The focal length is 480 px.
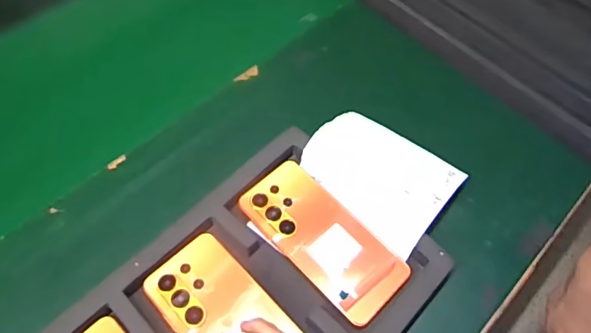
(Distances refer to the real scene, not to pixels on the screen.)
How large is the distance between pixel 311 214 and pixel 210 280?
0.376ft

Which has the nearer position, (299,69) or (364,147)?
(364,147)

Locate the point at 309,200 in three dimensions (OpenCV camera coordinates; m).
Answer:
(0.015, 0.034, 0.490)

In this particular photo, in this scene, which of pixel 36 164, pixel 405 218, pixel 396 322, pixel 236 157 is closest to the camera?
pixel 396 322

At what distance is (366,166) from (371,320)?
151 mm

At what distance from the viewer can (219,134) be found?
55.7cm

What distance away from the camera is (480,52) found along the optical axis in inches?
22.46

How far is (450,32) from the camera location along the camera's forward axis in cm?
59.3

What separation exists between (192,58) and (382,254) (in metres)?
0.829

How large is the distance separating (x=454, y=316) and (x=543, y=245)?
0.123 meters

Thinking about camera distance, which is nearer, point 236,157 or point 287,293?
point 287,293

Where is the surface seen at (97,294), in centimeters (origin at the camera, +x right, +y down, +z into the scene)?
(-17.0, 11.0, 42.2)

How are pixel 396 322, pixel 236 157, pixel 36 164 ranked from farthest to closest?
1. pixel 36 164
2. pixel 236 157
3. pixel 396 322

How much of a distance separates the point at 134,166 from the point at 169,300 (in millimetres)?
167

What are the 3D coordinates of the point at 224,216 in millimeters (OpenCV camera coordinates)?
(-69, 48, 467)

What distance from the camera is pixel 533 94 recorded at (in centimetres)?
55.6

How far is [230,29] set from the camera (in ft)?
3.702

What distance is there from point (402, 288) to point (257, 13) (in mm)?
865

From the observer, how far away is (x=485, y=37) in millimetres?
555

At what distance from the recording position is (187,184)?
1.756 feet

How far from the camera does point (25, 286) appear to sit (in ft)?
1.469

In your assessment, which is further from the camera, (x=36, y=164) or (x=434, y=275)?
(x=36, y=164)

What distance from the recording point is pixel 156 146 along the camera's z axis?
542 millimetres
